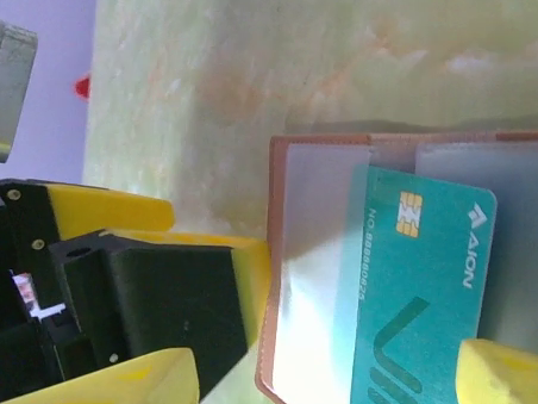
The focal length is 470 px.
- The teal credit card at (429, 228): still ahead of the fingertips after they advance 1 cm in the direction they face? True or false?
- True
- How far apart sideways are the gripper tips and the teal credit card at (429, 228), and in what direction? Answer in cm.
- About 2.6 cm right.
